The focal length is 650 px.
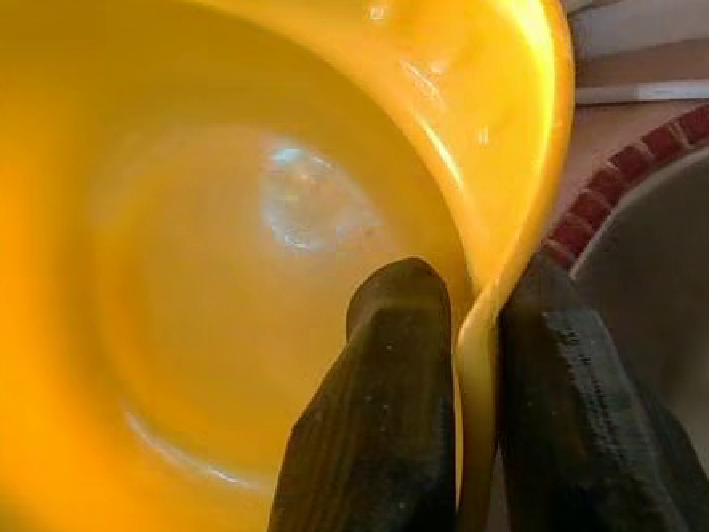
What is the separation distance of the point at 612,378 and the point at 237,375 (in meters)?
0.092

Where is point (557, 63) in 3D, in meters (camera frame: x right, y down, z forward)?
(0.024, -0.024, 0.072)

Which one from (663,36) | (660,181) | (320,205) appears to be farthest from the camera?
(663,36)

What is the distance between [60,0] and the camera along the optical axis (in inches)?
3.39

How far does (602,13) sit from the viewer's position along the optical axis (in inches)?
15.50

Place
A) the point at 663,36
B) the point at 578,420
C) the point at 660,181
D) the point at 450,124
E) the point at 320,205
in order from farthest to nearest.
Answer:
the point at 663,36
the point at 660,181
the point at 320,205
the point at 450,124
the point at 578,420

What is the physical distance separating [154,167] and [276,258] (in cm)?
3.0

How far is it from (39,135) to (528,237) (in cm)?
9.4

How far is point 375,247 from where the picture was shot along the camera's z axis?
0.119m

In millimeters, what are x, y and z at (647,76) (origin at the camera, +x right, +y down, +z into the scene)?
(177, -115, 365)

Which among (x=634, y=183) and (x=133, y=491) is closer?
(x=133, y=491)

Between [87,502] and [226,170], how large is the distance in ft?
0.248

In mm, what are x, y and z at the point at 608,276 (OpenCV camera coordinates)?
(130, 5, 314)

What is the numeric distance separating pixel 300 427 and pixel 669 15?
1.305ft

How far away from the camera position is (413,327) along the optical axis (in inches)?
2.79

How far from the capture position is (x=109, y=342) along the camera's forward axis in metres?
0.143

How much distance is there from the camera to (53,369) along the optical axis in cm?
14.0

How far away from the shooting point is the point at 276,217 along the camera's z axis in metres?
0.127

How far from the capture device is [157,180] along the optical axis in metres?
0.131

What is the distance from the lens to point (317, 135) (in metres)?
0.114

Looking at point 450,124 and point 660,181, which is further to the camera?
point 660,181

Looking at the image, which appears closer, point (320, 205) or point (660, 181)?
point (320, 205)

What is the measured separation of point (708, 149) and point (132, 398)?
0.289 meters
